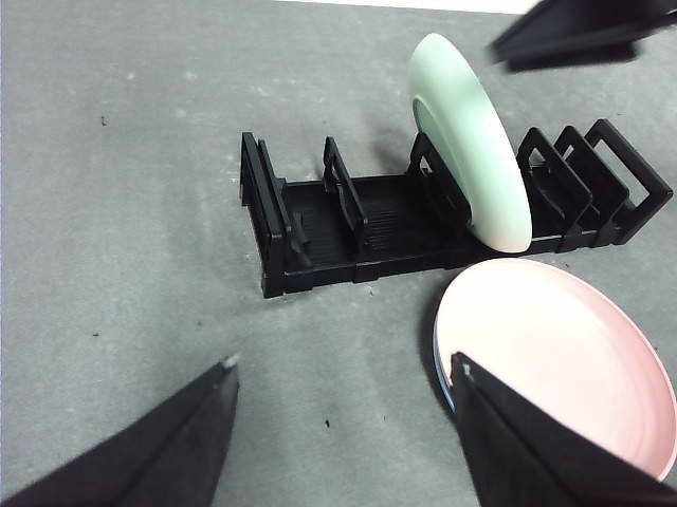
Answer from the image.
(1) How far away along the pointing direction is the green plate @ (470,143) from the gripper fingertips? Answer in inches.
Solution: 9.5 inches
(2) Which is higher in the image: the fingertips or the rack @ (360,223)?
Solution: The rack @ (360,223)
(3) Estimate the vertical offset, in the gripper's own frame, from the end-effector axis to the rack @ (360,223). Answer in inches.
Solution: Down: 1.6 inches
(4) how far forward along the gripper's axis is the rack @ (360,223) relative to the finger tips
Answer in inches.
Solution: 10.4 inches
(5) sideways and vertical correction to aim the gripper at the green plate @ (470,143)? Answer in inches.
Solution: Right: 3.4 inches, up: 1.0 inches
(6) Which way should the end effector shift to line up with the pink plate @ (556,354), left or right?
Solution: Right
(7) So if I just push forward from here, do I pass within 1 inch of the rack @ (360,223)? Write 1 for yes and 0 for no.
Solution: 0
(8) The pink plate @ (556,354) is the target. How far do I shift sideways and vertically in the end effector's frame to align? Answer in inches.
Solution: Right: 7.0 inches, down: 6.0 inches
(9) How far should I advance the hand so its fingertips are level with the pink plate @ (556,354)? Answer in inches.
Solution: 9.9 inches
